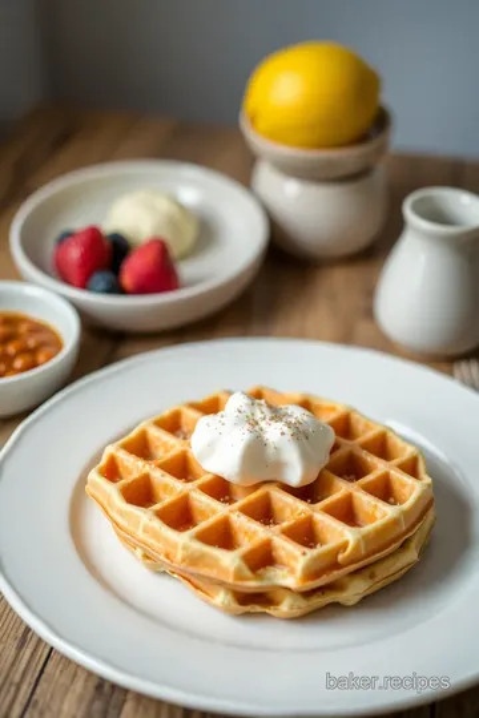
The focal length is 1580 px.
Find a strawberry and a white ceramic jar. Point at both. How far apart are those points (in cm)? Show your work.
Strawberry: at (81, 255), depth ≈ 93.8 cm
White ceramic jar: at (322, 192), depth ≈ 98.1 cm
Offset across the image ≈ 15.1 cm
Depth offset = 98.1 - 93.8 = 4.3 cm
Distance = √(offset across the image² + depth offset²) = √(15.1² + 4.3²) = 15.7 cm
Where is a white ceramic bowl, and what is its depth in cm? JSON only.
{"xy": [197, 271], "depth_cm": 98.4}
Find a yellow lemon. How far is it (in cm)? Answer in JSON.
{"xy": [313, 96], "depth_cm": 94.9}
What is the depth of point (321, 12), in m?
1.280
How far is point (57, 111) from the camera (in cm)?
120.5
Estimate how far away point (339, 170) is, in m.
0.970
